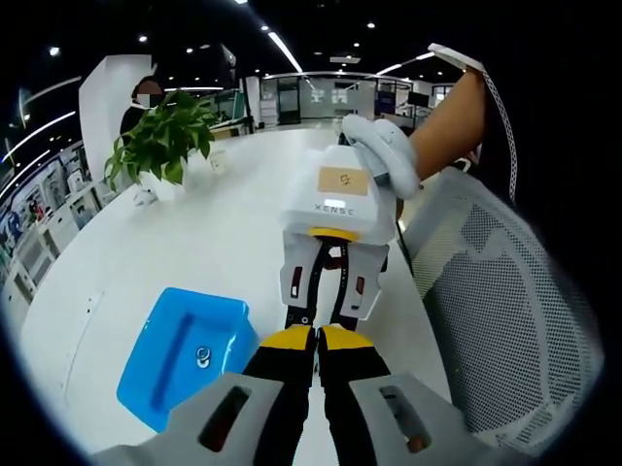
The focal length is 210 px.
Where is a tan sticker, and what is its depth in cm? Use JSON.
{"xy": [335, 180], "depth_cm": 10.6}
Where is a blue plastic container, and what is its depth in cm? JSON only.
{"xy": [197, 337], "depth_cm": 20.1}
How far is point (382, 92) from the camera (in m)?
4.695
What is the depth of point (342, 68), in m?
4.490
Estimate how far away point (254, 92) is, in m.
5.015
